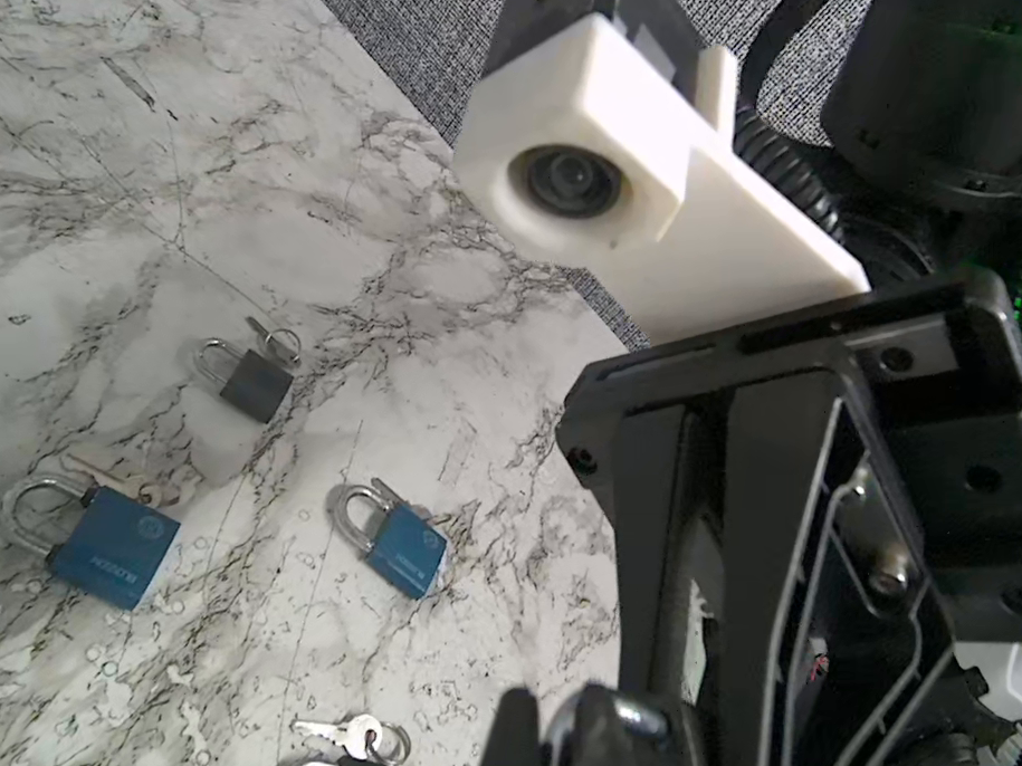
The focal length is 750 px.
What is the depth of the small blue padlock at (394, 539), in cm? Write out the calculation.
Real size ≈ 6.7 cm
Edges: (341, 488), (434, 578)
Size in the image = √((434 - 341)² + (578 - 488)²) = 129 px
Depth = focal length · real size / size in the image = 750 · 6.7 / 129 = 39.0 cm
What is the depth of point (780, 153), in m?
0.160
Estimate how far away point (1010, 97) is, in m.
0.174
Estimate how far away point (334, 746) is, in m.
0.318
